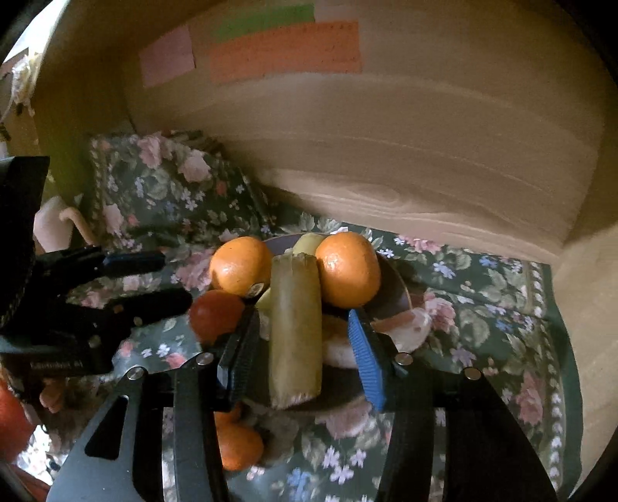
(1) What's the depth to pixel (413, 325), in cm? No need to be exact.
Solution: about 16 centimetres
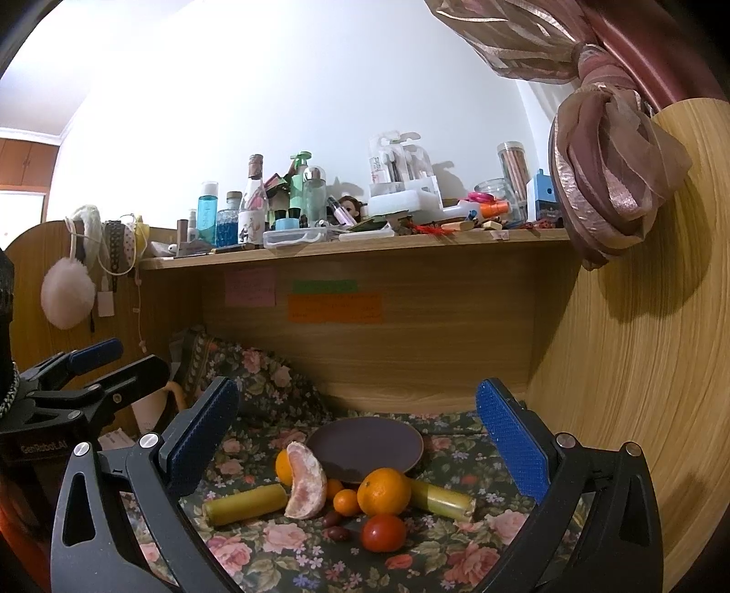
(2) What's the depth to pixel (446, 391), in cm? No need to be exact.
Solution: about 54 centimetres
